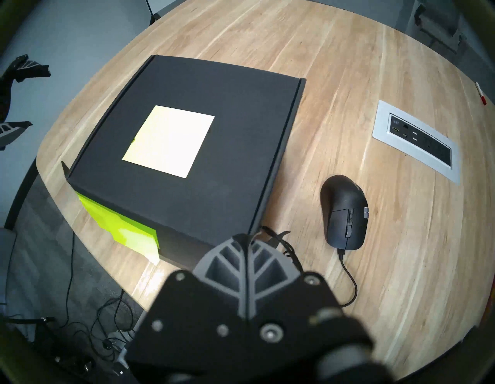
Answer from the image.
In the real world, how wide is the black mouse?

6.9 centimetres.

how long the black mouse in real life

12.2 centimetres.

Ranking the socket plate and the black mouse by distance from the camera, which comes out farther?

The socket plate.

